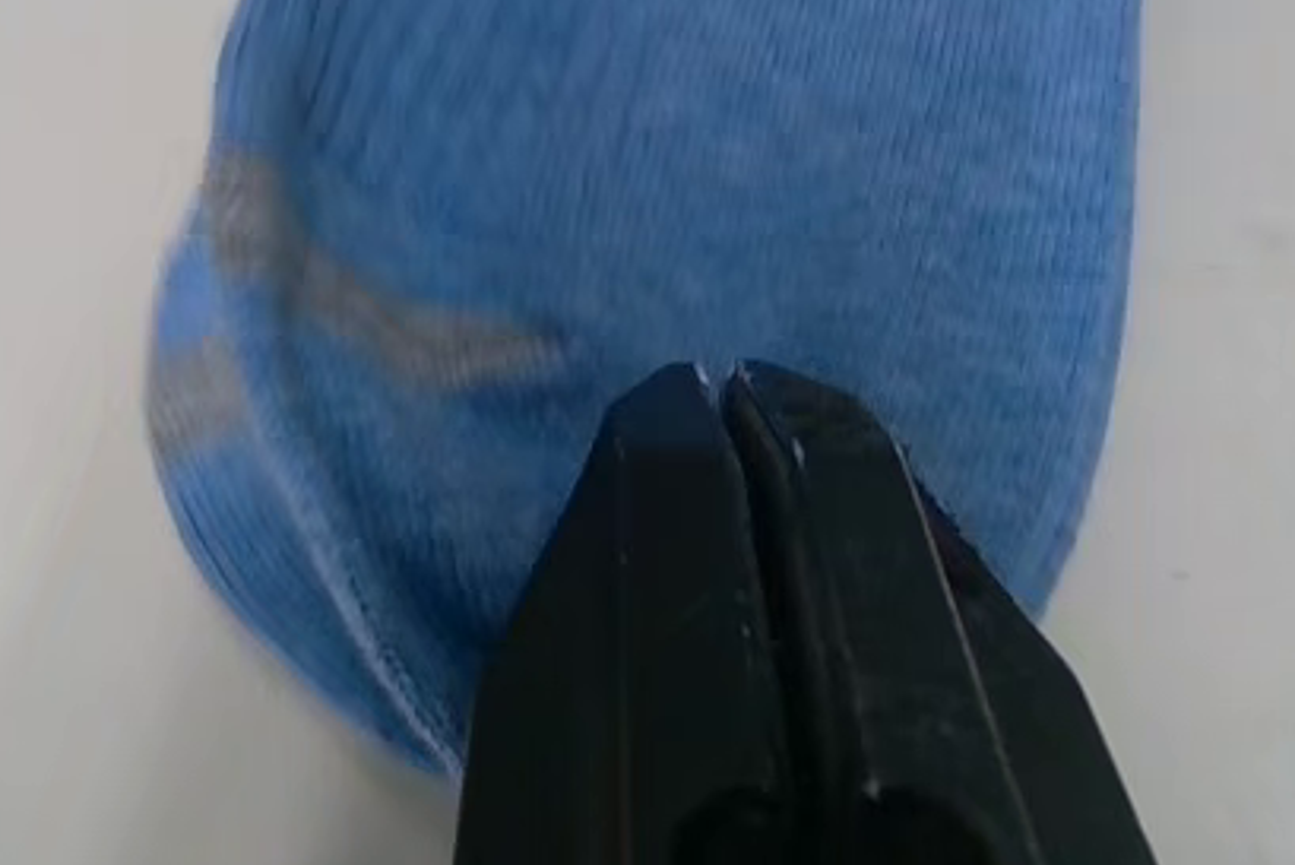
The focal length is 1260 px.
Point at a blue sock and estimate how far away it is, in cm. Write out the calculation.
Pixel: (688, 14)
Opposite edges: (226, 47), (1127, 192)
Apparent size = sqrt((1127 - 226)**2 + (192 - 47)**2) = 913 px
True size ~ 8.0 cm
Depth = focal length * true size / apparent size = 1260 * 8.0 / 913 = 11.0 cm
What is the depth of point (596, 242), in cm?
10.8
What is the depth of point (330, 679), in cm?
9.3
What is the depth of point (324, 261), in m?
0.105
